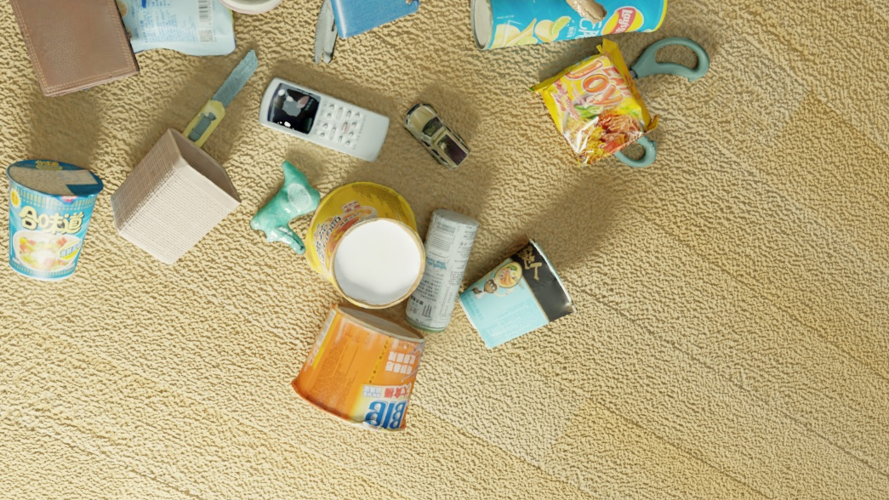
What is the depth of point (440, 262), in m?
0.936
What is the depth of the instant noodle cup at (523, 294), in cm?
97.6
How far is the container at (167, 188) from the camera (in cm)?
85.6
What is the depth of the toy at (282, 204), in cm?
92.1
